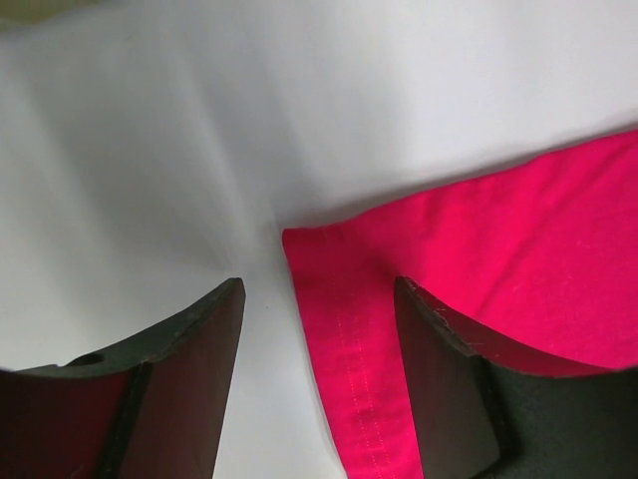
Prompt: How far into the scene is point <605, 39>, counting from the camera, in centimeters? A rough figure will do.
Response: approximately 13 centimeters

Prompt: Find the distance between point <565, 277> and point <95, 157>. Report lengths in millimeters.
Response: approximately 193 millimeters

